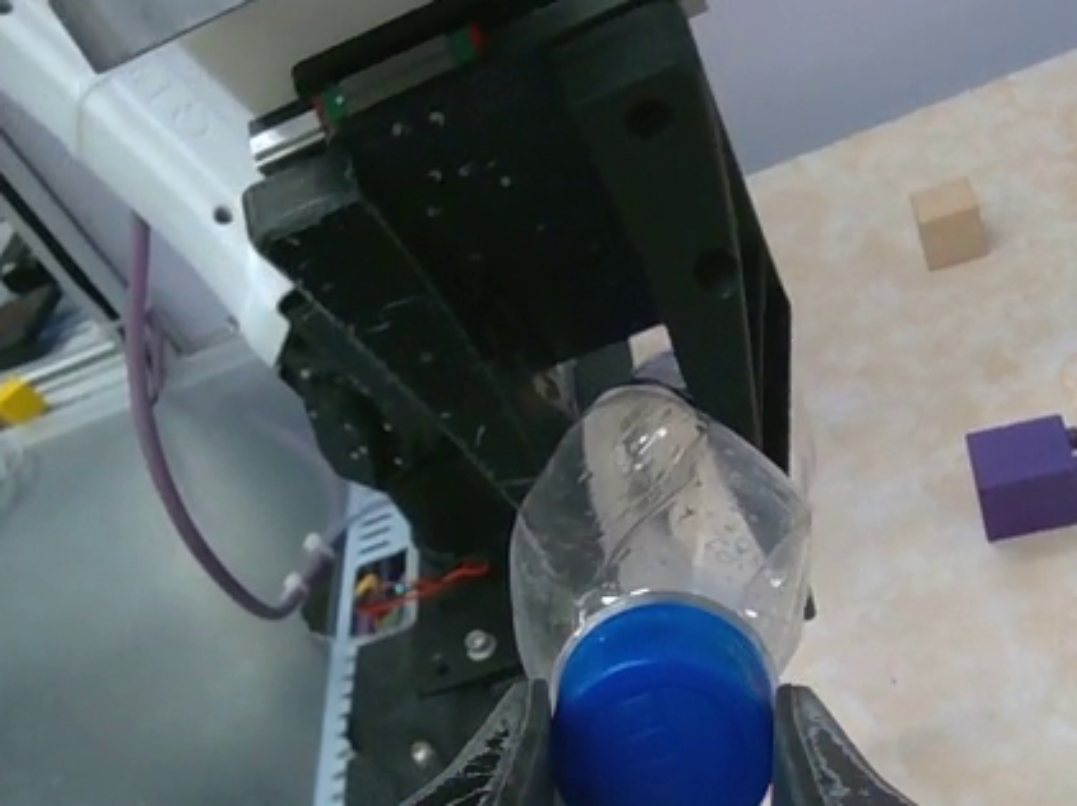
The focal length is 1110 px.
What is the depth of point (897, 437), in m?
0.504
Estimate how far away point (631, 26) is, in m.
0.165
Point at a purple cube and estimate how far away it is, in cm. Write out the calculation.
Position in the image: (1029, 478)
Endpoints: (1019, 421), (1043, 528)
Apparent span = √((1043 - 1019)² + (528 - 421)²) = 110 px
True span ≈ 4.3 cm
Distance = focal length × true span / apparent span = 1110 × 4.3 / 110 = 43.4 cm
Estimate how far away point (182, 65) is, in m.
0.407
